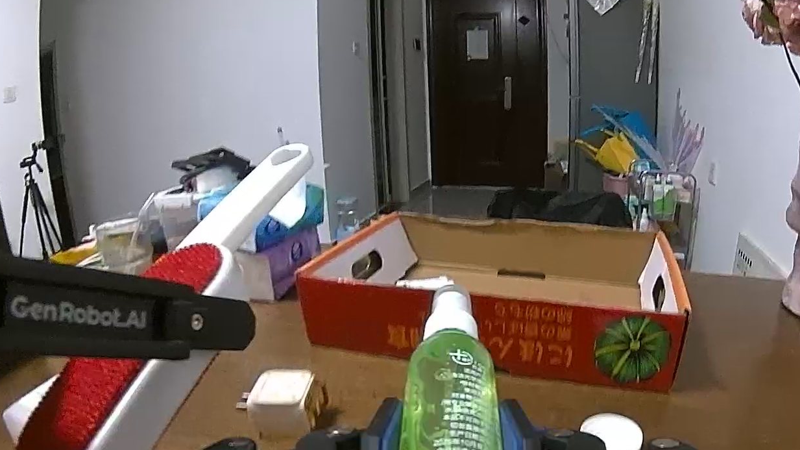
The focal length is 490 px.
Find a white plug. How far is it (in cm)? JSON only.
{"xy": [281, 402], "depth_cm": 30.3}
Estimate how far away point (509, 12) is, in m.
4.045
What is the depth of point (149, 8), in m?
2.471
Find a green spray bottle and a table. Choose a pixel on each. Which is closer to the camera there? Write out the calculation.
Green spray bottle: at (453, 412), depth ≈ 12.6 cm
Table: at (775, 380), depth ≈ 35.1 cm
Compare the depths: 12.6 < 35.1
Answer: green spray bottle
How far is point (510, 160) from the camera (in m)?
4.635
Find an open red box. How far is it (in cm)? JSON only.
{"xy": [515, 341], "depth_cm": 36.9}
